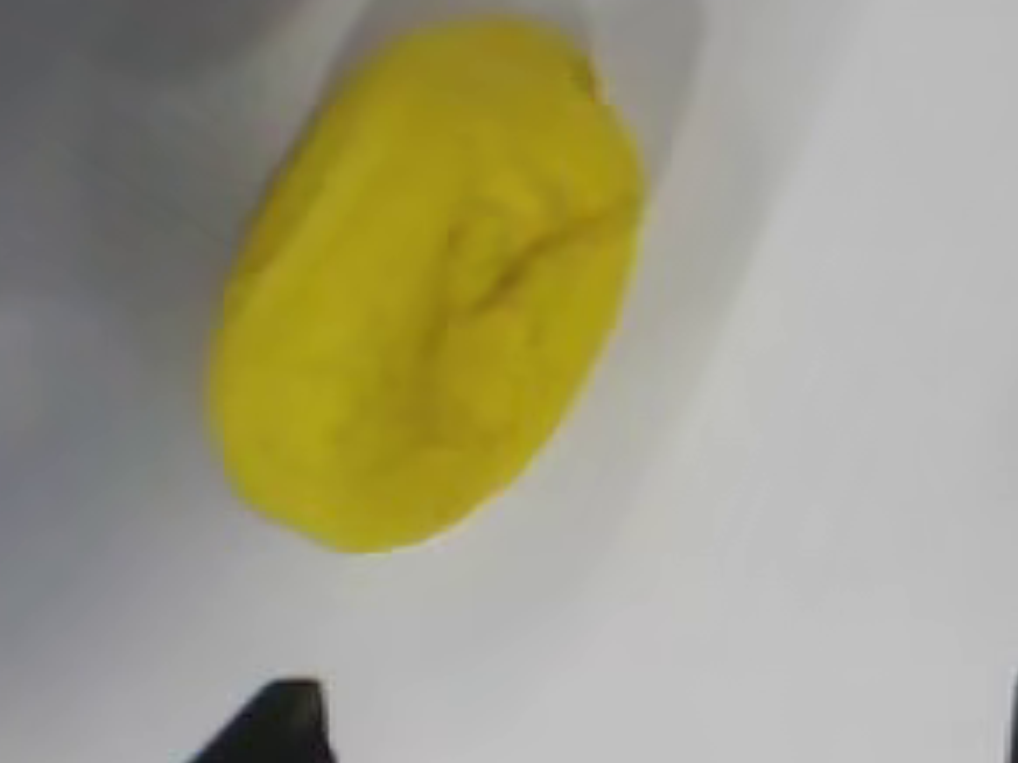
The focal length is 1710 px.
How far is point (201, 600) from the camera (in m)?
0.263
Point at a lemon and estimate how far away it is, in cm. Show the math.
Pixel: (428, 288)
Endpoints: (304, 533), (555, 32)
Size in pixels = √((555 − 304)² + (533 − 32)²) = 560 px
Actual size ≈ 7.7 cm
Depth = focal length × actual size ÷ size in pixels = 1710 × 7.7 ÷ 560 = 23.5 cm
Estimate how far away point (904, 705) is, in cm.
26.7
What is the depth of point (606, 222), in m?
0.220
